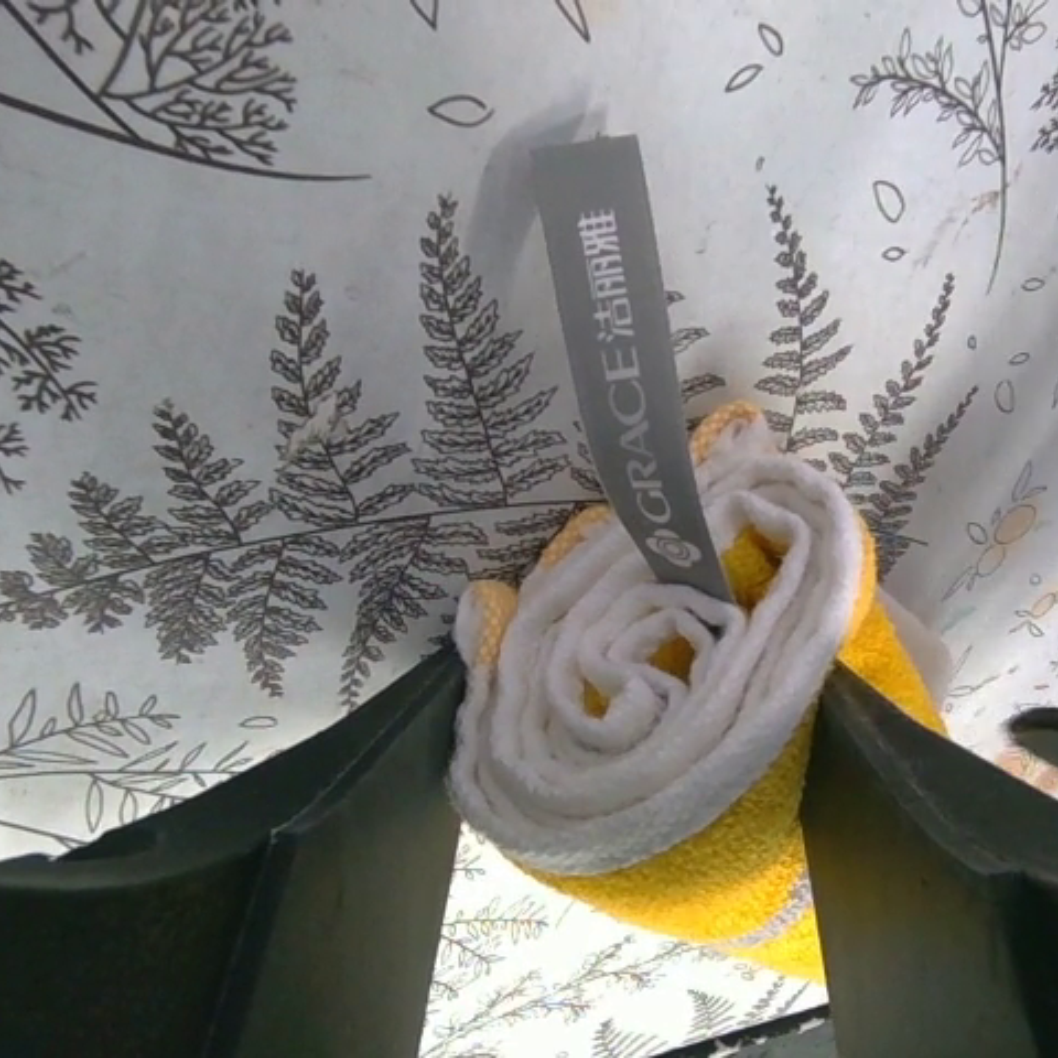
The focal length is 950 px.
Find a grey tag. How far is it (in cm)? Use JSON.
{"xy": [591, 186], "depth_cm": 11.1}
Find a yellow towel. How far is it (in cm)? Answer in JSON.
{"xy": [715, 893], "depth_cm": 13.4}
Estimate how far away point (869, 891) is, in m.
0.096
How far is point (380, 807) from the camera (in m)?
0.096
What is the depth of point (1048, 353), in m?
0.182
